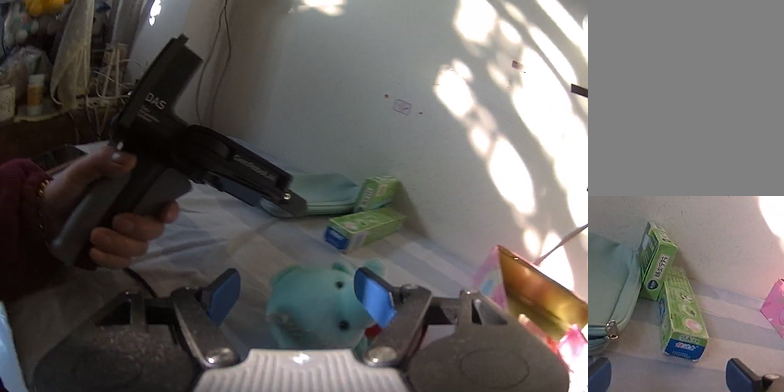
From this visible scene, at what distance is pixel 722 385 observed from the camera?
0.844ft

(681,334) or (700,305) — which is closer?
(681,334)

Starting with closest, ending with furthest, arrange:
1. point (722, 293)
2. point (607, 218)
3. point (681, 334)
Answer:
point (681, 334)
point (607, 218)
point (722, 293)

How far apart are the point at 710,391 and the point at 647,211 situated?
298mm

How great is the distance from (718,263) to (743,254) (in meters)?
0.053

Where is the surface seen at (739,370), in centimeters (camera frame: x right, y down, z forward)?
(2.6, 3.7, 12.3)

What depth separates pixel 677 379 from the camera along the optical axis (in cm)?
23.8

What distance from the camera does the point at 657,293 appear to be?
35.3 cm

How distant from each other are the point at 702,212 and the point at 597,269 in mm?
219

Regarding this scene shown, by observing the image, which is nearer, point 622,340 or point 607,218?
point 622,340

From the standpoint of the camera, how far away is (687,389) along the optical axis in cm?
23.3

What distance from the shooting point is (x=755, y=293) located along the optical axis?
565 mm

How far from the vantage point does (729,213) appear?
1.500 feet

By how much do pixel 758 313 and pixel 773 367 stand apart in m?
0.165

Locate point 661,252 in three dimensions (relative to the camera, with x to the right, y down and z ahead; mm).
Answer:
(-31, -51, 330)

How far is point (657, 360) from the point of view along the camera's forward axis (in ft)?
0.827

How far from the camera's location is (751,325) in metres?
0.418

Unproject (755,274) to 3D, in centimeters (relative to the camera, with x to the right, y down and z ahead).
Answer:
(14.3, -4.0, 53.9)

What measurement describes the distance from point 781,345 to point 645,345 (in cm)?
23.7

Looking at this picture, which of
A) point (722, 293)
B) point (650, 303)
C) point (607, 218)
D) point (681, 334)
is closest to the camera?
point (681, 334)

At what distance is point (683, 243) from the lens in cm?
46.4

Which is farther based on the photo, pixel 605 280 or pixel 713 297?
pixel 713 297

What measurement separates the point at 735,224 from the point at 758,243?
0.065 m
